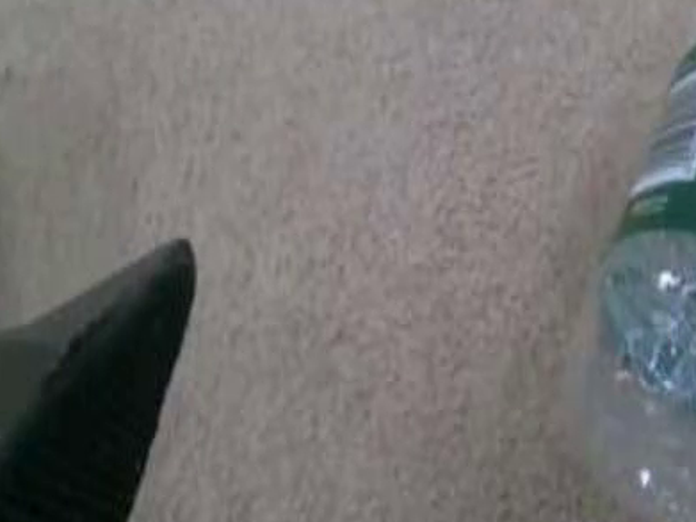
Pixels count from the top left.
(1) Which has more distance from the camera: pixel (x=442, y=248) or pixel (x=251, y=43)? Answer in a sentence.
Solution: Pixel (x=251, y=43) is further away.
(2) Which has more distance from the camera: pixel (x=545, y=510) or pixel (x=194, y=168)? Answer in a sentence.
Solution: Pixel (x=194, y=168) is further away.
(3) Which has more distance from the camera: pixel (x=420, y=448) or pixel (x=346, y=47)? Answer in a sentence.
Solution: Pixel (x=346, y=47) is further away.
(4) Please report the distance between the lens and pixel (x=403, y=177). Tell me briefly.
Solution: Close to 26.6 cm.
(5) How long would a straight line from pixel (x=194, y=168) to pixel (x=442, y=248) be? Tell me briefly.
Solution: Close to 8.3 cm.
